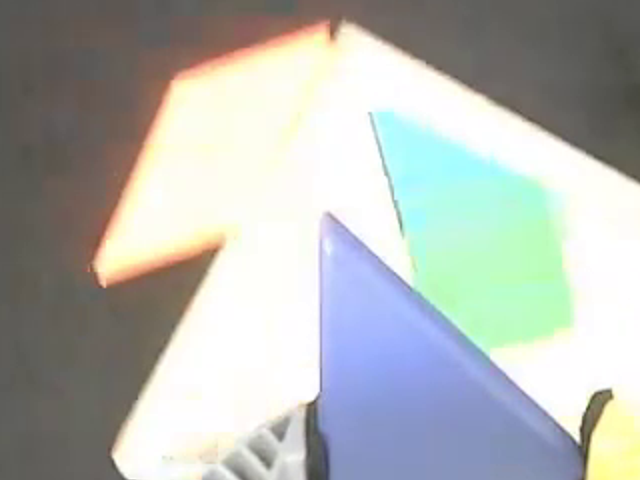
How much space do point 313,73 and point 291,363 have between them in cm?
7.0

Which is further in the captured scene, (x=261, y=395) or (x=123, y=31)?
(x=261, y=395)

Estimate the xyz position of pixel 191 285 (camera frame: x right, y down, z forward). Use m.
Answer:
(-0.030, 0.011, 0.217)

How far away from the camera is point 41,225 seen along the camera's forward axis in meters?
0.209

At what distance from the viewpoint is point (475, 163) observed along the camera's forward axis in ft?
0.687

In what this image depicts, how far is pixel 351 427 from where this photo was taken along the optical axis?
4.67 inches

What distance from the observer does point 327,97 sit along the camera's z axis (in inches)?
8.05

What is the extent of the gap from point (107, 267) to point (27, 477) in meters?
0.059

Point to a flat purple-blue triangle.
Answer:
(415, 405)

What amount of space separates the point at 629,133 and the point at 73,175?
5.06 inches

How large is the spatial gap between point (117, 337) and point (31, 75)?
62mm

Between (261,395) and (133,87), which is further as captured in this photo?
(261,395)

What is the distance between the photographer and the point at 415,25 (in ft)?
0.664

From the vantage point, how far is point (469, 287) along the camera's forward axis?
8.60 inches

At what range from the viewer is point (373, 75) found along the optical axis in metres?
0.203

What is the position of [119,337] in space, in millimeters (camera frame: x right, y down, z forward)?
(-48, 23, 219)

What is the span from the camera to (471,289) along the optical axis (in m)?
0.219
